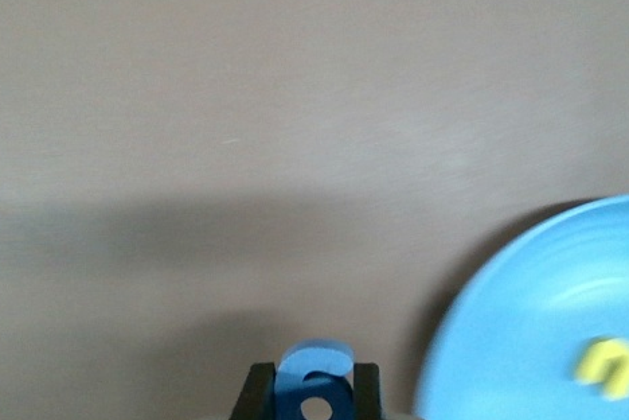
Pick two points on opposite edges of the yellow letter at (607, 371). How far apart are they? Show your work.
Actual size ≈ 2.6 cm
Endpoints: (597, 389), (627, 339)
Apparent size = √((627 - 597)² + (389 - 339)²) = 58 px
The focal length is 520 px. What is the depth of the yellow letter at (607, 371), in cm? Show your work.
Depth = focal length × actual size / apparent size = 520 × 2.6 / 58 = 23.3 cm
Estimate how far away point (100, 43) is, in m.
0.234
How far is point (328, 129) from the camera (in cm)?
23.7
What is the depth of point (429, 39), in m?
0.238
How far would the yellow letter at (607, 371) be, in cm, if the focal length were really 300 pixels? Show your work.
Depth = focal length × actual size / apparent size = 300 × 2.6 / 58 = 13.4 cm
